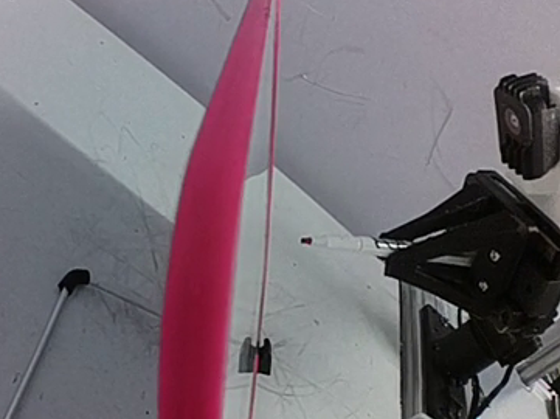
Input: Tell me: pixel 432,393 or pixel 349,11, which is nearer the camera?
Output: pixel 432,393
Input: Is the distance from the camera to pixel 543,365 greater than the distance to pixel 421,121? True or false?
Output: true
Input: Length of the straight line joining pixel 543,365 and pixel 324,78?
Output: 23.3 in
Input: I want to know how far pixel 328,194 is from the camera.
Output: 29.2 in
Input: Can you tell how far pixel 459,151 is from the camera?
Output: 27.1 in
